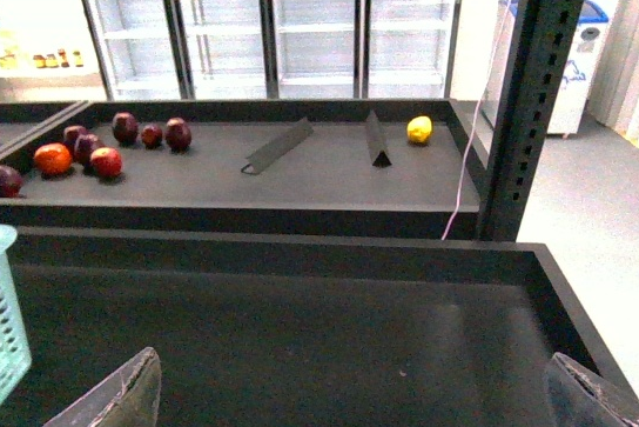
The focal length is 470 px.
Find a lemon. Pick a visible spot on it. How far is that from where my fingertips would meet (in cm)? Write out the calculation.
Where the fingertips would meet: at (350, 368), depth: about 10.0 cm
Lemon: at (419, 129), depth: about 132.8 cm
Forward = object depth - fingertip depth = 132.8 - 10.0 = 122.8 cm
Right of the fingertips: about 29.3 cm
Down from the fingertips: about -40.1 cm
Straight-line distance = sqrt(forward^2 + right^2 + down^2) = sqrt(122.8^2 + 29.3^2 + (-40.1)^2) = 132.5 cm
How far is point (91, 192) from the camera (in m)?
1.134
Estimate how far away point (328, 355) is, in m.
0.667
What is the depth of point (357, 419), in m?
0.576
